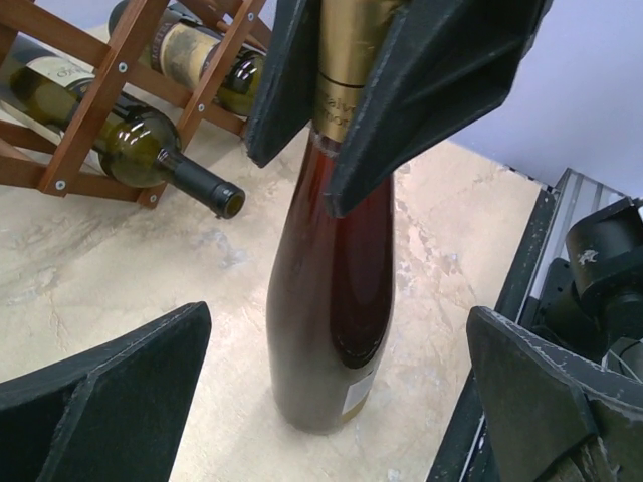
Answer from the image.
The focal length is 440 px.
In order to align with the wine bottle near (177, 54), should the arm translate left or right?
left
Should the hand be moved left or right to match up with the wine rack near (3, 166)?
left
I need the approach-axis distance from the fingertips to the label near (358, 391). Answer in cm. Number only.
3.4
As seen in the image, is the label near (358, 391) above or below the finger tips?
below
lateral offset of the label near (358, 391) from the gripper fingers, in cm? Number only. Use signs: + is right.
0.7
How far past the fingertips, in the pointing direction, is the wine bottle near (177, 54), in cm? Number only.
38.8
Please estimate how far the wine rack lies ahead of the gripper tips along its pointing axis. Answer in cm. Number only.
16.1
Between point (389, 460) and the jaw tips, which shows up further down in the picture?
point (389, 460)
